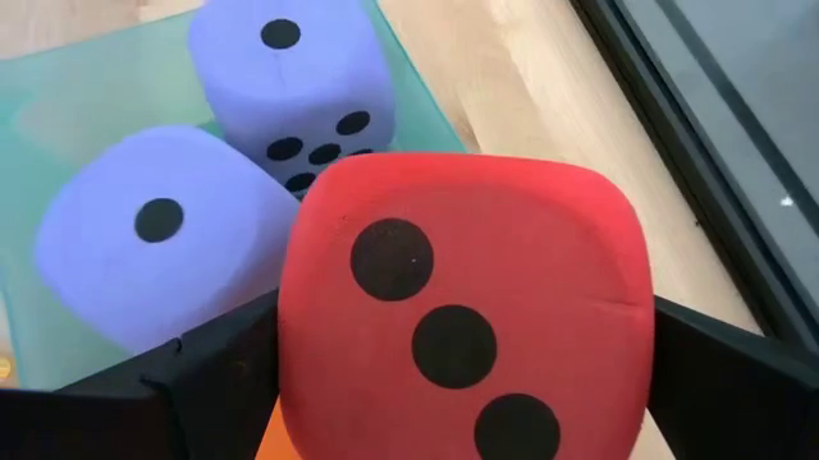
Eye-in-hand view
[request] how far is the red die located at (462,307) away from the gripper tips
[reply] 28 mm
